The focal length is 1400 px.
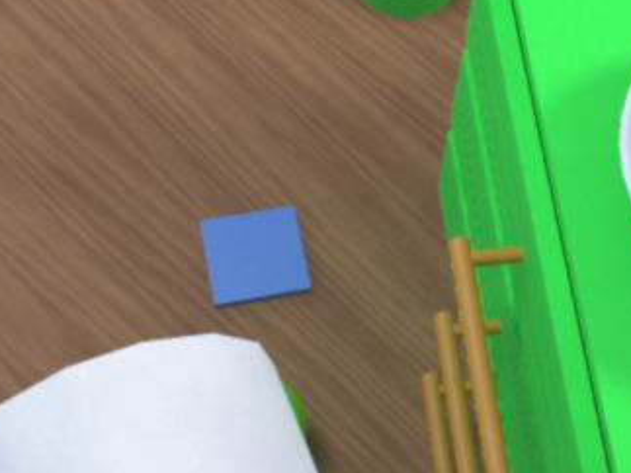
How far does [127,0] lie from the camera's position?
1.030m

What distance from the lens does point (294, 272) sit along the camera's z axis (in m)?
0.920

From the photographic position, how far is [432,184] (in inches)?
37.85

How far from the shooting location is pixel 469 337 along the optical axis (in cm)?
66.4

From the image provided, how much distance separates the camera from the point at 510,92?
0.692m

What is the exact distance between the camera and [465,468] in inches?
28.39
